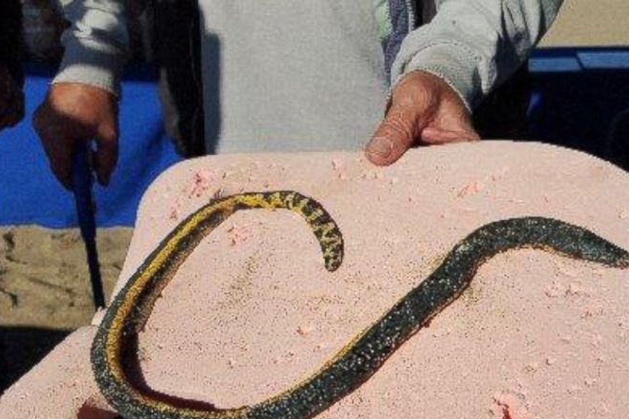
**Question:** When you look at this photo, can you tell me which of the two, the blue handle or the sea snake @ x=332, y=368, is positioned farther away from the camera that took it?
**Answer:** The blue handle

